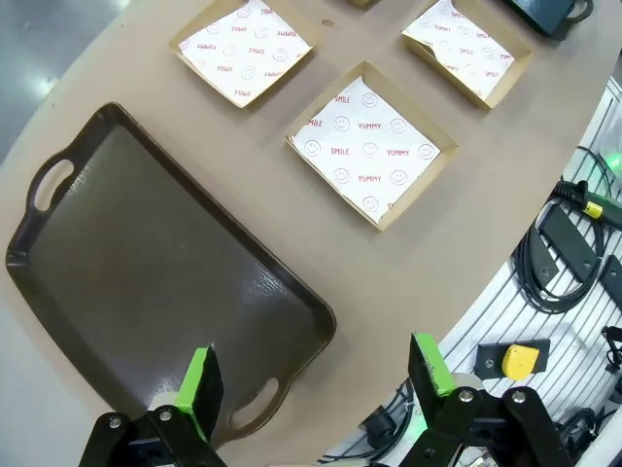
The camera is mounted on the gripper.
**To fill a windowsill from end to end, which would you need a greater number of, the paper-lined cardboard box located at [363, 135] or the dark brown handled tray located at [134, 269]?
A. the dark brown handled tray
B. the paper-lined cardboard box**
B

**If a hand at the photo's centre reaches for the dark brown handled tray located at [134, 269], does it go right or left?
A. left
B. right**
A

